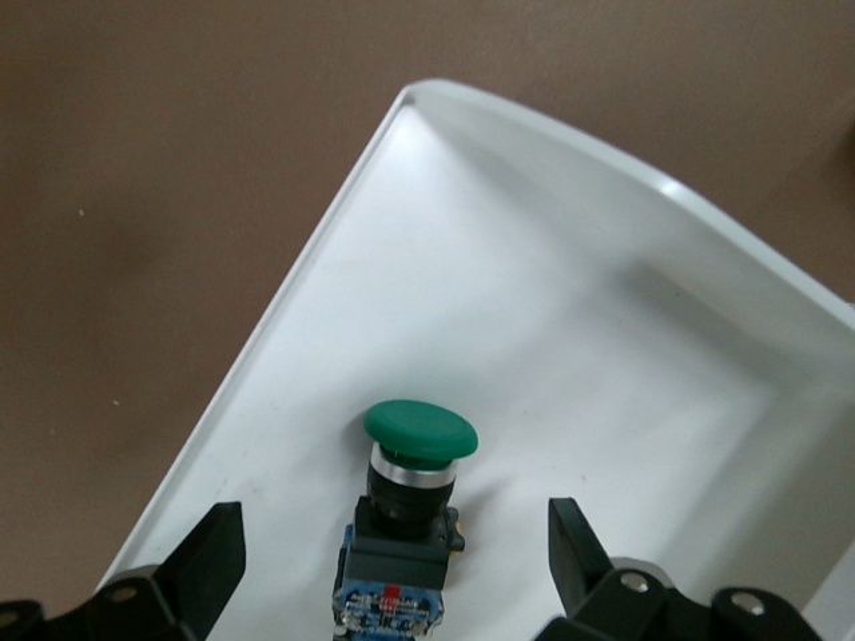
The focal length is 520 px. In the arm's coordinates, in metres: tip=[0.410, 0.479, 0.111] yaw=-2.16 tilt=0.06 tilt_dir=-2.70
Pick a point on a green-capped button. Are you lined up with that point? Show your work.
Green-capped button: pixel (417, 470)
Spot straight below the gripper: (396, 506)
Offset right in the image ~ 0.007 m
Offset up in the image ~ 0.012 m
Image right, in the arm's axes = (cos(yaw), sin(yaw)) = (cos(-2.16), sin(-2.16)) = (-0.556, -0.831)
Image up, in the arm's axes = (-sin(yaw), cos(yaw)) = (0.831, -0.556)
Move = offset right * image right + offset up * image up = 0.007 * (-0.556, -0.831) + 0.012 * (0.831, -0.556) = (0.006, -0.012) m
Target = tip + move = (0.410, 0.479) + (0.006, -0.012) = (0.416, 0.467) m
Length of the move = sqrt(0.006**2 + (-0.012)**2) = 0.013 m
Lined up (within 0.02 m)? 0.013 < 0.02, so yes
